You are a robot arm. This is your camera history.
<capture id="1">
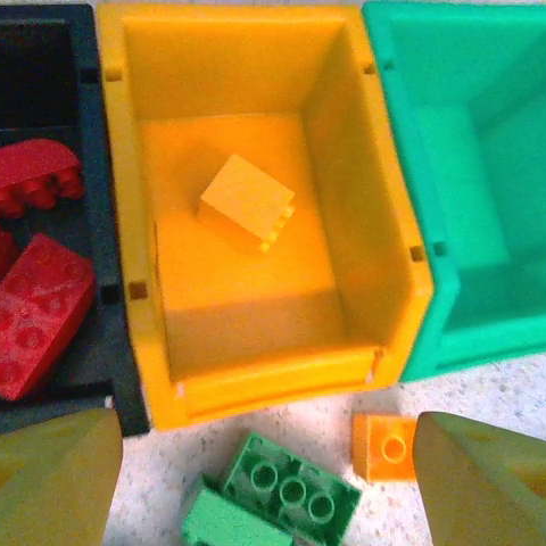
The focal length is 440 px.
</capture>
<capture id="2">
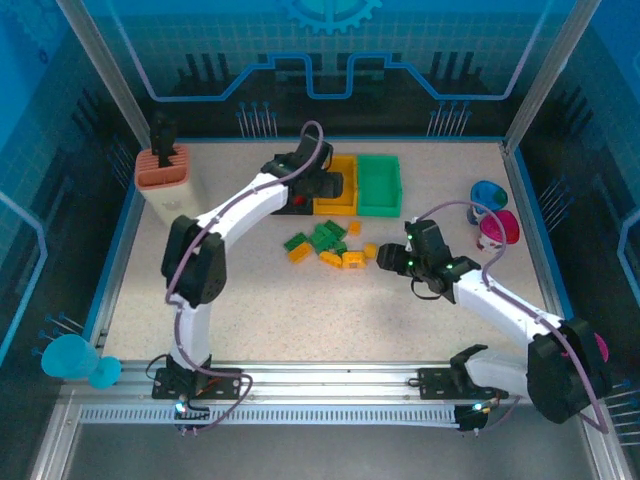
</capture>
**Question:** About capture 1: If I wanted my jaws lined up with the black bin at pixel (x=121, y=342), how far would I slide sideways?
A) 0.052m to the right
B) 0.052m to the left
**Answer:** B) 0.052m to the left

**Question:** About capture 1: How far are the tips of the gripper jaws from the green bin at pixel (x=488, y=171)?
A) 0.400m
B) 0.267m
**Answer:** B) 0.267m

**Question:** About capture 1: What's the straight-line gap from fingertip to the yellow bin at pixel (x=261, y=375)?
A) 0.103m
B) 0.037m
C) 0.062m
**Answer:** A) 0.103m

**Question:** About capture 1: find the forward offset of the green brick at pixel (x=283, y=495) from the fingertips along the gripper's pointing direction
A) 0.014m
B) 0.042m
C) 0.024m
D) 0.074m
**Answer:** D) 0.074m

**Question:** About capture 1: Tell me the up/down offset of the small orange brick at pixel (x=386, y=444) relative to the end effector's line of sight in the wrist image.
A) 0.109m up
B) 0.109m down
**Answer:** B) 0.109m down

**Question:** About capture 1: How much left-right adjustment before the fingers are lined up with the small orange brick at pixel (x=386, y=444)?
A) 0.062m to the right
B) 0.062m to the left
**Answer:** A) 0.062m to the right

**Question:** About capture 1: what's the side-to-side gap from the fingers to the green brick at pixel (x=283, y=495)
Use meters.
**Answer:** 0.009m to the right

